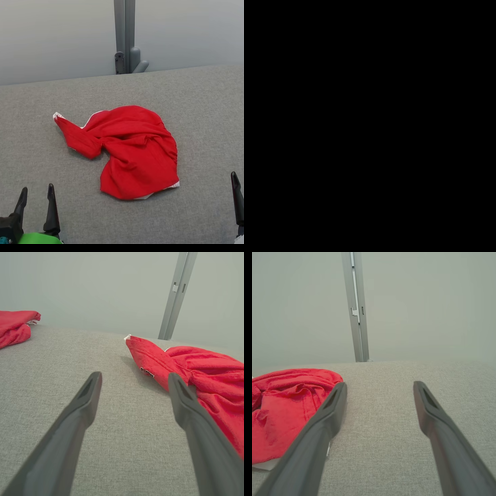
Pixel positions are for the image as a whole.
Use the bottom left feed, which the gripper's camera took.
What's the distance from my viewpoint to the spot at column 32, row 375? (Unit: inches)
Close to 10.6 inches.

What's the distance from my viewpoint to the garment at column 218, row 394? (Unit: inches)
Close to 9.2 inches.

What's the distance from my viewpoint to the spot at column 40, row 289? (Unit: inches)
Close to 26.6 inches.

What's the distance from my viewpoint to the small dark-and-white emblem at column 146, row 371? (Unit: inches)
Close to 10.8 inches.

